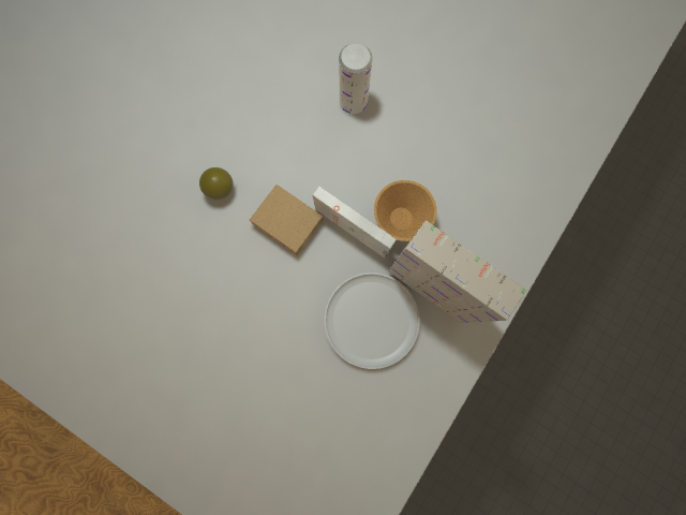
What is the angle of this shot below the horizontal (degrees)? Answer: Approx. 80 degrees
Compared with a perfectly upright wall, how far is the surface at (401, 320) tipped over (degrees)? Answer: Approx. 90 degrees
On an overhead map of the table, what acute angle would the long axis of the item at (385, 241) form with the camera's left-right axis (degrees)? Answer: Approx. 36 degrees
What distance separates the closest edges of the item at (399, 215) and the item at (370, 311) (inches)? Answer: Approx. 3 inches
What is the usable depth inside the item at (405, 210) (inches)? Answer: Approx. 2 inches
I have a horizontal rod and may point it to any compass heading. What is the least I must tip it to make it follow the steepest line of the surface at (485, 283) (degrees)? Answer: Approx. 0 degrees
